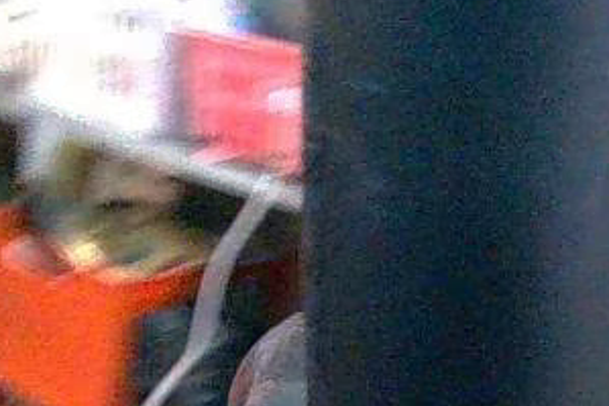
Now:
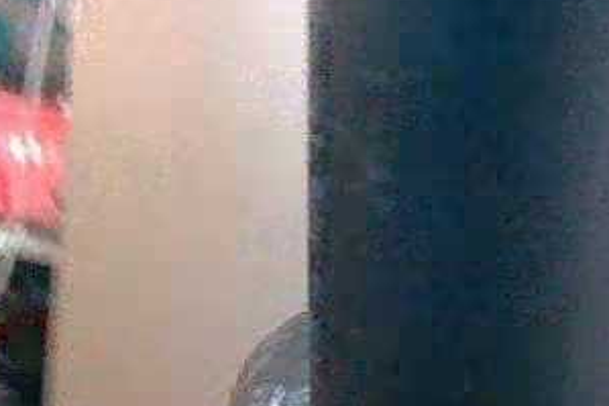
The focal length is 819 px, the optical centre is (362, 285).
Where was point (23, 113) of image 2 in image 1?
[293, 62]
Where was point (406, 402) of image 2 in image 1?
on the gripper
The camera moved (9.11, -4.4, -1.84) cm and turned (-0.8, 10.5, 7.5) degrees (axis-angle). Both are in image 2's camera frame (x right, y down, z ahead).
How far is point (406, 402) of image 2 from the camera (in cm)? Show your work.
In image 1: it moves with the camera, so can't triangulate
Depth: about 5.4 cm
